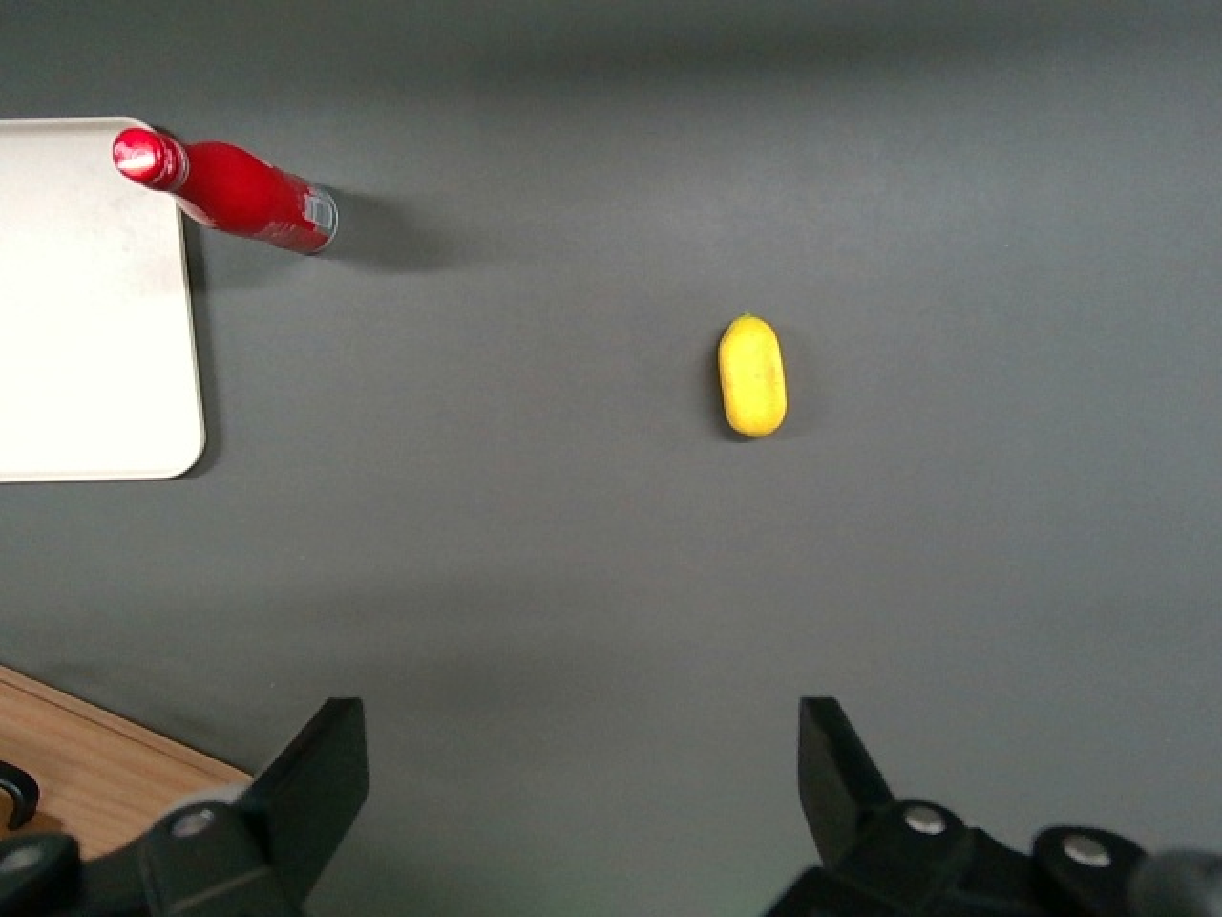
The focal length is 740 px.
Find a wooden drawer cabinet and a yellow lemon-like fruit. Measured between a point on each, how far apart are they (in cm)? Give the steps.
Wooden drawer cabinet: pixel (96, 767), depth ~ 57.5 cm
Yellow lemon-like fruit: pixel (751, 377), depth ~ 51.8 cm
Difference in the image plane ~ 58.9 cm
Depth difference = 57.5 - 51.8 = 5.7 cm
Straight-line distance = sqrt(difference in the image plane**2 + depth difference**2) = sqrt(58.9**2 + 5.7**2) = 59.2 cm
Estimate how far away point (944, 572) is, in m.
0.58
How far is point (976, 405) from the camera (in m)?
0.56
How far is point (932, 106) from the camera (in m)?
0.53
